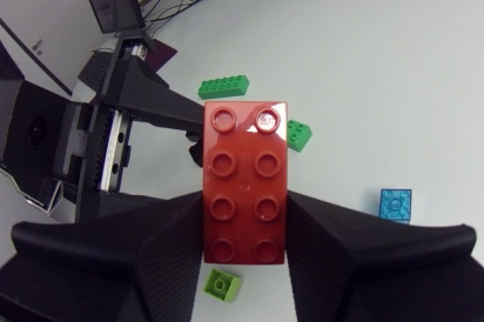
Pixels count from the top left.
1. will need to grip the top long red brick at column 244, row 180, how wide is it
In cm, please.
Just about 3.1 centimetres.
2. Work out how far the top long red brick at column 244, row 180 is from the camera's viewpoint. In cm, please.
Estimated at 9.5 centimetres.
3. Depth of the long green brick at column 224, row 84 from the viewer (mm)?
469 millimetres.
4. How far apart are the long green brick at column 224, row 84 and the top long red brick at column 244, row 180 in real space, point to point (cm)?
Approximately 38.7 centimetres.
